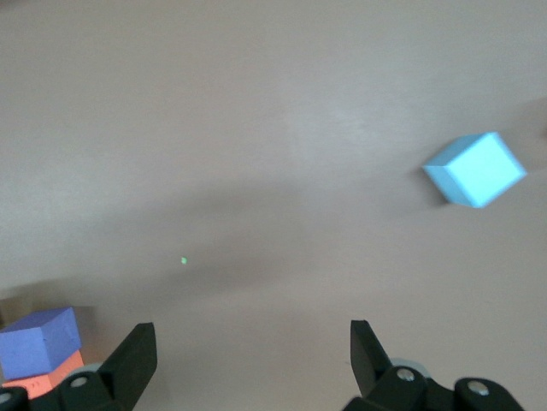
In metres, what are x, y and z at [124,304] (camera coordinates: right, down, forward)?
(-0.205, 0.132, 0.446)

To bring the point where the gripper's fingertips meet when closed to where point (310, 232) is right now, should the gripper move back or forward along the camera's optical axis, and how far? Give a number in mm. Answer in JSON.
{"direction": "forward", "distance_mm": 263}

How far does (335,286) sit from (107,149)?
13.49 inches

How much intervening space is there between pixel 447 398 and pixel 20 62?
534 mm

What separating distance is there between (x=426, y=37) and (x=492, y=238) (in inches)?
10.40

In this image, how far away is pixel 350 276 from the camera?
433 mm

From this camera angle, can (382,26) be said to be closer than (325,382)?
Yes

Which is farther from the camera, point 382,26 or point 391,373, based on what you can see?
point 382,26

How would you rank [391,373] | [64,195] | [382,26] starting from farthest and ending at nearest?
[64,195] > [382,26] > [391,373]

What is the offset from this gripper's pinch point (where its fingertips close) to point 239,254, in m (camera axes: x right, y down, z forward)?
(-0.036, 0.003, 0.269)

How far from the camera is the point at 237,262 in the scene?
0.434 m

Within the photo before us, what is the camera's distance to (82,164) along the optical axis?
0.421 m

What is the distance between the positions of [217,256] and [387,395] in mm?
356

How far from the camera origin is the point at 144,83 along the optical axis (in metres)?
0.406

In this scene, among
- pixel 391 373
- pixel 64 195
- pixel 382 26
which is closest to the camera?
pixel 391 373

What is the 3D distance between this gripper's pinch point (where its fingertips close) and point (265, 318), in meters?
0.294

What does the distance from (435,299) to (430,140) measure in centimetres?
20.6

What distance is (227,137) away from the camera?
16.24 inches

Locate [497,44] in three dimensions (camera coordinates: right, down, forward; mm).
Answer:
(265, -194, 390)

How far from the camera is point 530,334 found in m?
0.438

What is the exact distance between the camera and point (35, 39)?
0.402 metres

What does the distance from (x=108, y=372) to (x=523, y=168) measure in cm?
48.4

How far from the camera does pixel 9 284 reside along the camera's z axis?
17.56 inches

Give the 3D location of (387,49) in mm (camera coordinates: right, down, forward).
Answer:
(134, -189, 394)

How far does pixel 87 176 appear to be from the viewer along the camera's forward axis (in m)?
0.423

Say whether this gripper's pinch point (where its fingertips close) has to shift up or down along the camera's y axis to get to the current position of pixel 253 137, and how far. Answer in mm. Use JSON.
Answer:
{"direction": "up", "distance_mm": 146}

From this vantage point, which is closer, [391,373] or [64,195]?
[391,373]
